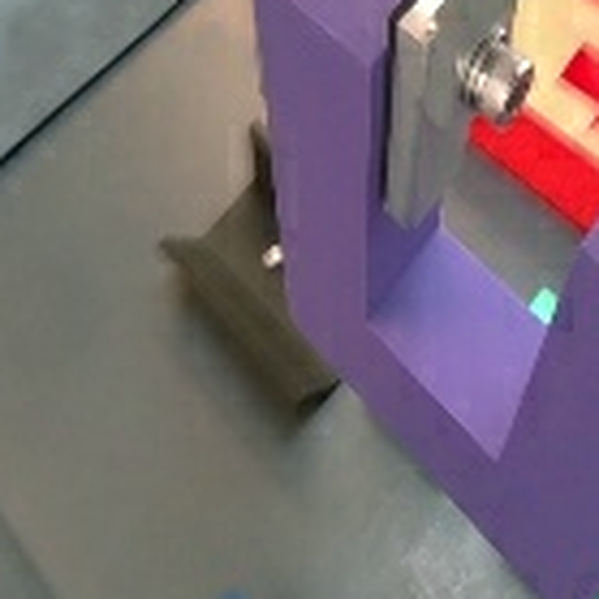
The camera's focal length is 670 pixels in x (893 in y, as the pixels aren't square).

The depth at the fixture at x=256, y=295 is four hundred thirty-seven millimetres.
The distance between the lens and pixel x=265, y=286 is four hundred forty-one millimetres.
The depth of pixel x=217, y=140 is four hundred ninety-seven millimetres.
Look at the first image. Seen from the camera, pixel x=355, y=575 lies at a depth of three hundred seventy-three millimetres.
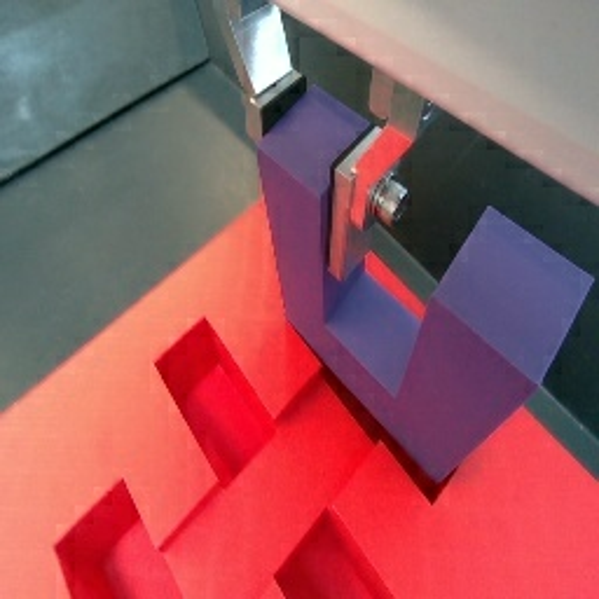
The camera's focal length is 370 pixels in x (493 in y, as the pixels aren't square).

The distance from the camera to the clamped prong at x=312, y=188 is one hundred eighteen millimetres.
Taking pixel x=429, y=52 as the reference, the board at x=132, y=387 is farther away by one hundred twenty-two millimetres.
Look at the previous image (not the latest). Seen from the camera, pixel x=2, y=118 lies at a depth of four hundred ninety-three millimetres.
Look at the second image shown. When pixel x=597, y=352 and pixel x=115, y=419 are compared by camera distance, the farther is pixel x=597, y=352.
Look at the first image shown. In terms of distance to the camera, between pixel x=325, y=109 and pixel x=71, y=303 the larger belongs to pixel x=71, y=303.
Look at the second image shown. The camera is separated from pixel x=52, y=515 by one hundred sixty-five millimetres.
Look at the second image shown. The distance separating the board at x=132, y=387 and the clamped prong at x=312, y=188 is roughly one hundred thirty-two millimetres.
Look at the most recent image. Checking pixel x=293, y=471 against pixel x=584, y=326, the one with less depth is pixel x=293, y=471.
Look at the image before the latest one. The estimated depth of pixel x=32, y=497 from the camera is four hundred millimetres.
